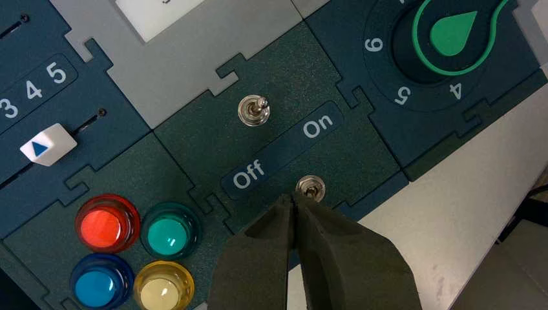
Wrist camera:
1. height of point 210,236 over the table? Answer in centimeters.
8.3 centimeters
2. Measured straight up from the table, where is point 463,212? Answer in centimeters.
0.0 centimeters
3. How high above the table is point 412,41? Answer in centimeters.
10.2 centimeters
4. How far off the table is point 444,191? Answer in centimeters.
0.0 centimeters
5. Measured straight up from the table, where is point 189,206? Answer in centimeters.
8.3 centimeters
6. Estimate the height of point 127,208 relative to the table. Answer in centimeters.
8.5 centimeters
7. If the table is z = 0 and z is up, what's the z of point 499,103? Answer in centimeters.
8.5 centimeters
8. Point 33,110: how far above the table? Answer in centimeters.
8.2 centimeters
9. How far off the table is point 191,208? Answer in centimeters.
8.3 centimeters
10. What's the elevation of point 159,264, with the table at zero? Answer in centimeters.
8.5 centimeters
